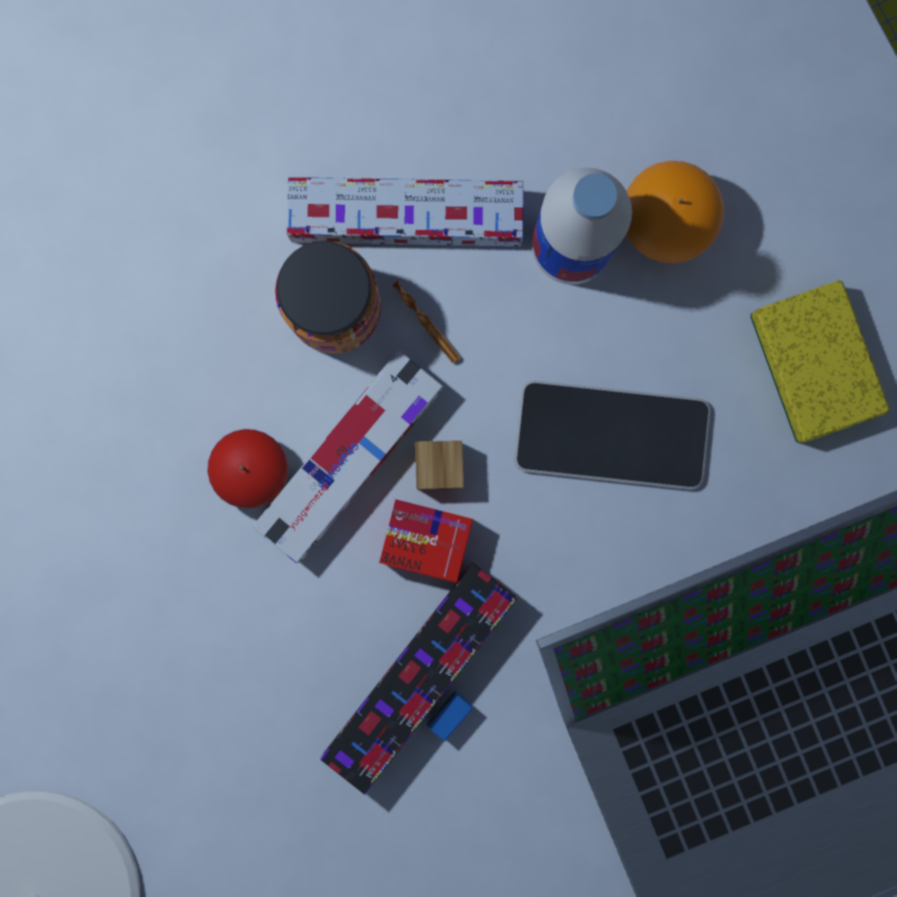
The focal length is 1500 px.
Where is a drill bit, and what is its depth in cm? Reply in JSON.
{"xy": [428, 325], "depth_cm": 122.0}
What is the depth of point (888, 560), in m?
1.131
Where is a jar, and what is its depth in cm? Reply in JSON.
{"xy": [328, 296], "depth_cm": 111.7}
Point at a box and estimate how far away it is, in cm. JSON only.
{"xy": [404, 211], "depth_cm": 119.3}
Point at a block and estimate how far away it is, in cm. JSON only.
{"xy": [449, 716], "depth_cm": 119.1}
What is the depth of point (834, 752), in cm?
119.9
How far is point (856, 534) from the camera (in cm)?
105.2
